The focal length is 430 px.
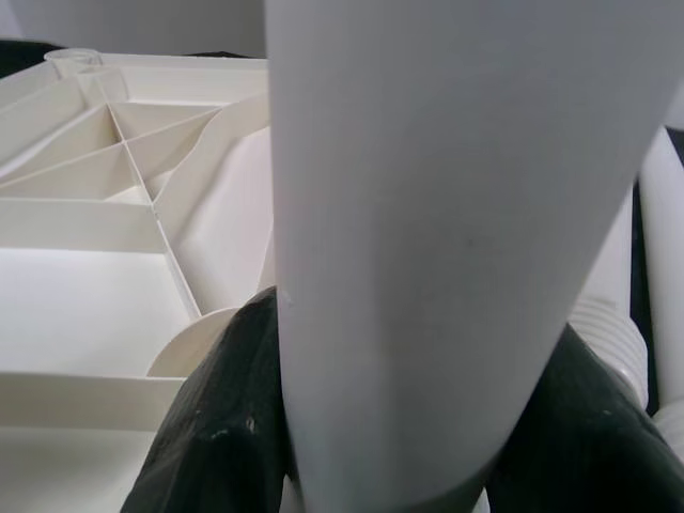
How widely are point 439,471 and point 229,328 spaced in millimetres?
38

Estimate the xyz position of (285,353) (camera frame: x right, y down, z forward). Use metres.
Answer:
(-0.008, 0.014, 0.060)

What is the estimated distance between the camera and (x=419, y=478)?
0.059 metres

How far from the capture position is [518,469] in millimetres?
60

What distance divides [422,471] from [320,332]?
24 mm

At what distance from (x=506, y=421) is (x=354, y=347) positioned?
0.024 metres

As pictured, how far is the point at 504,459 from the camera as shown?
0.062 m

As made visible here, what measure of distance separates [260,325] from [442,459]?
0.032 meters

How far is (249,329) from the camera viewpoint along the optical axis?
0.219 feet

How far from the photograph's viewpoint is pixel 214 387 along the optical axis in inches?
2.32

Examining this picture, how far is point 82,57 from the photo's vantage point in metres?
0.249

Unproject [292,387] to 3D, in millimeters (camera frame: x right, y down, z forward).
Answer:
(-7, 19, 60)

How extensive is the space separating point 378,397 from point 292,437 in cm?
1.8

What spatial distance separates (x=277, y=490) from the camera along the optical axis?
63mm

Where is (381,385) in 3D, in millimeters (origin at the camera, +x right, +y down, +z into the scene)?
(5, 16, 53)

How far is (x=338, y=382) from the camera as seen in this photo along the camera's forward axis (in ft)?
0.180

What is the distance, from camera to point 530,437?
58 millimetres
